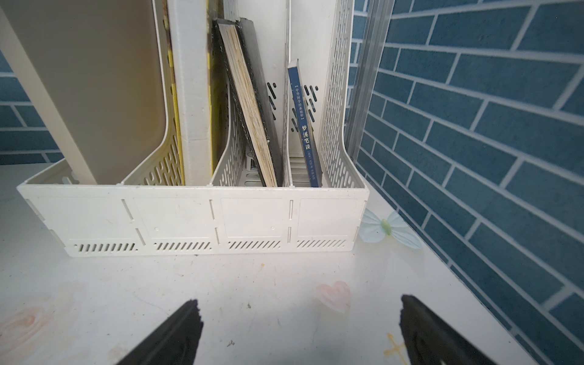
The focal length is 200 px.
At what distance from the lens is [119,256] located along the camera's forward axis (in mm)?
235

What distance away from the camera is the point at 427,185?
349 mm

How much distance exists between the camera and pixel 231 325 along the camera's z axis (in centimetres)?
18.9

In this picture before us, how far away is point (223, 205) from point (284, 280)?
10.2 centimetres

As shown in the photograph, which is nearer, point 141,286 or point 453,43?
point 141,286

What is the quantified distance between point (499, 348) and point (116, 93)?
44.9 cm

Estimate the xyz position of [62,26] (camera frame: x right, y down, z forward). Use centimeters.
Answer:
(-18.7, -12.2, 16.5)

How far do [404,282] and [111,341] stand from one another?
0.954ft

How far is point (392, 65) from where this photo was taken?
0.414 meters

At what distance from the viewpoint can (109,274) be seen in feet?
0.714

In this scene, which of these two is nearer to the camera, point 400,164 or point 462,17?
point 462,17

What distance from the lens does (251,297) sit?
8.30 inches

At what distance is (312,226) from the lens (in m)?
0.231

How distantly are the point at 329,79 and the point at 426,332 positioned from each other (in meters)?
0.351

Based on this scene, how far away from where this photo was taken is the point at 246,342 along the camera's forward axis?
0.588 ft

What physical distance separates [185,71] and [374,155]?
1.355ft

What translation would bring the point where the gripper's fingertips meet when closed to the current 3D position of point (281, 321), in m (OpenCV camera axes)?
(-0.013, 0.067, 0.100)

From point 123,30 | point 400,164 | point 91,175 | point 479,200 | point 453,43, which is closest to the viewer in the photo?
point 91,175

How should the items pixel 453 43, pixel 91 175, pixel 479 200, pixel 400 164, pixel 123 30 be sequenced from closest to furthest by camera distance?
pixel 91 175 → pixel 123 30 → pixel 479 200 → pixel 453 43 → pixel 400 164

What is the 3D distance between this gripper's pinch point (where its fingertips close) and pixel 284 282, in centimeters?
13.8

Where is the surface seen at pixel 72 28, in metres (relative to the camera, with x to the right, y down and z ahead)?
(-0.186, -0.126, 0.172)

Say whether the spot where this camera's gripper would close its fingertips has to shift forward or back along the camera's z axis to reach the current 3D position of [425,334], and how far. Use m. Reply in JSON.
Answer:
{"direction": "back", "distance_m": 0.021}

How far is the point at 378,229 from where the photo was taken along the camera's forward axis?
11.63 inches

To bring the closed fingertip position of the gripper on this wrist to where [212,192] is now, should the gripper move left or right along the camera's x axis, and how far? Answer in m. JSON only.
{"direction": "left", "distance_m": 0.082}

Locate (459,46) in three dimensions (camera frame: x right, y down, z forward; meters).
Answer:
(0.233, -0.188, 0.289)

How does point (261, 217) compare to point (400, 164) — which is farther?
point (400, 164)
